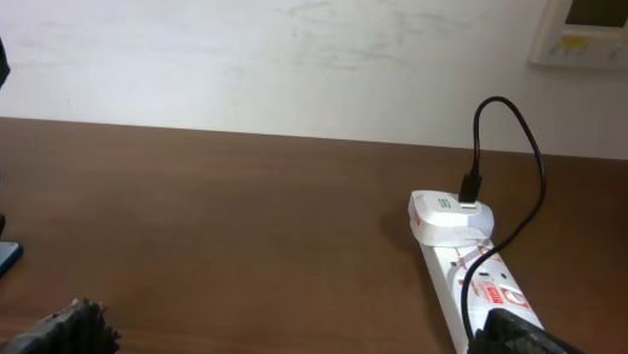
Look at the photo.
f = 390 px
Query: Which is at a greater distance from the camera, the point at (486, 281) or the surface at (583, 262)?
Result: The surface at (583, 262) is further away.
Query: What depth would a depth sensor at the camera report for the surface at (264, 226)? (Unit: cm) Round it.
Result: The surface at (264, 226) sits about 41 cm away.
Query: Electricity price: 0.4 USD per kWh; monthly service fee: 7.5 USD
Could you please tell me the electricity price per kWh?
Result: 0.4 USD per kWh
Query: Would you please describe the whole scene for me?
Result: A brown wooden surface stands against a pale wall, with a white power strip lying on its right side. A white adapter is plugged into the strip, and a cable loops up from it and back down. Part of a wall-mounted panel shows at the upper right, and dark gripper tips show along the bottom edge.
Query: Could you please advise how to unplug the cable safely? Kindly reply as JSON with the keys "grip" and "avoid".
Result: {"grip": "hold the connector at the end of the cable and pull it straight out", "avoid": "tugging on the cable itself"}
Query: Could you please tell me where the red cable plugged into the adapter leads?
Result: The cable is black, not red.
